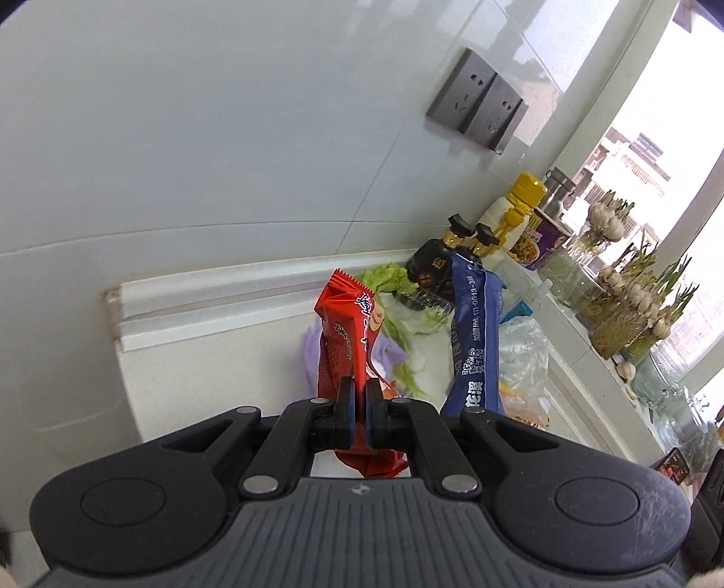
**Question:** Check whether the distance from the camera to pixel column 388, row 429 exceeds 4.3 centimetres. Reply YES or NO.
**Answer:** YES

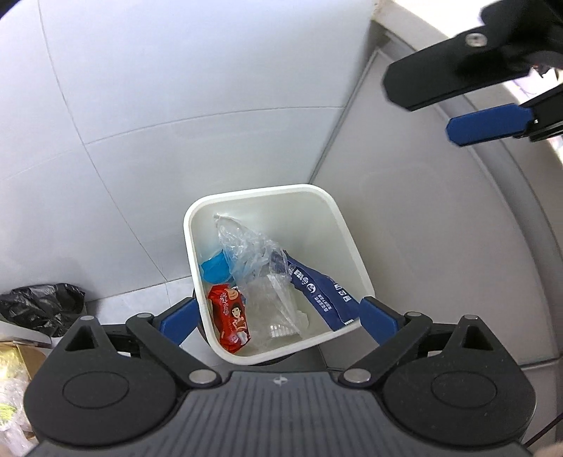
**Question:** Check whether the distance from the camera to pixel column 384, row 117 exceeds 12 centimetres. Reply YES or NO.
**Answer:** YES

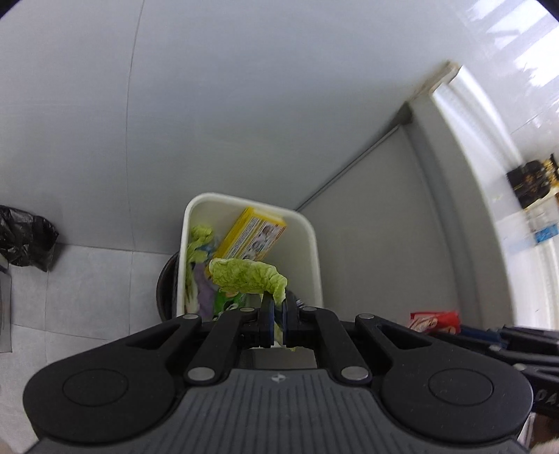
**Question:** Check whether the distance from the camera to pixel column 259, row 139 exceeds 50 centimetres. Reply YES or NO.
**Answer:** NO

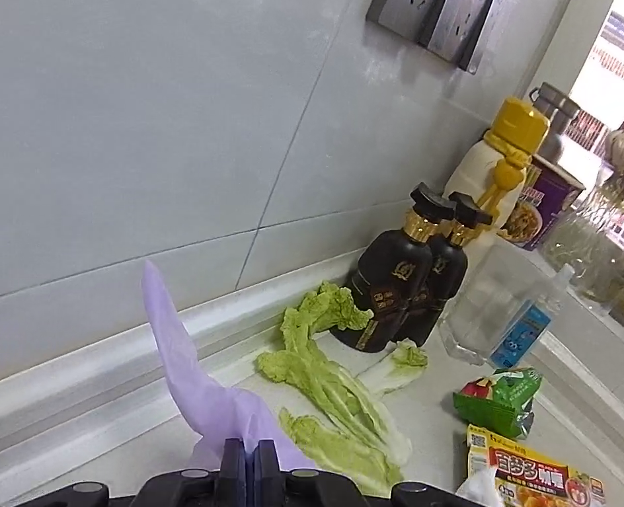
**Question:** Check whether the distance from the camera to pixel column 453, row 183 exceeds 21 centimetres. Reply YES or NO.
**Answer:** YES

